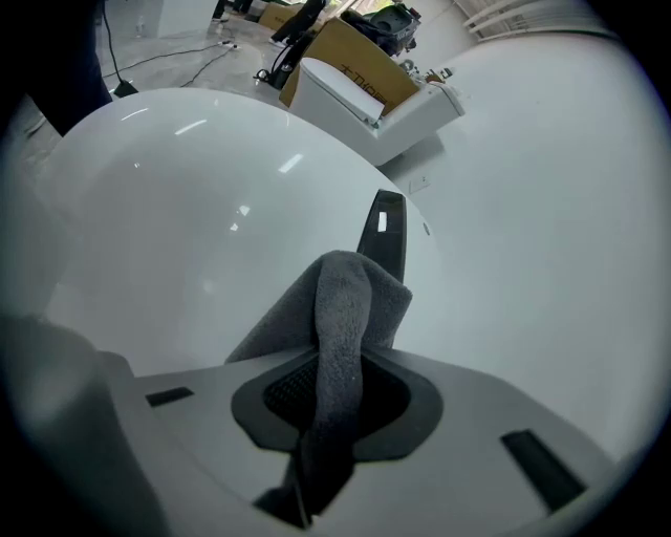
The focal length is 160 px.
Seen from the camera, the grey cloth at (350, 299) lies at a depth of 97 millimetres.
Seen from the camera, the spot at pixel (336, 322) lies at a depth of 90 millimetres.
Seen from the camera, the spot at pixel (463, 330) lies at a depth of 210 millimetres.
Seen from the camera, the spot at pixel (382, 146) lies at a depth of 527 millimetres.
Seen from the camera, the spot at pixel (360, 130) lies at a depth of 497 millimetres.
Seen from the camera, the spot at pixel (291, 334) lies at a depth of 100 millimetres.
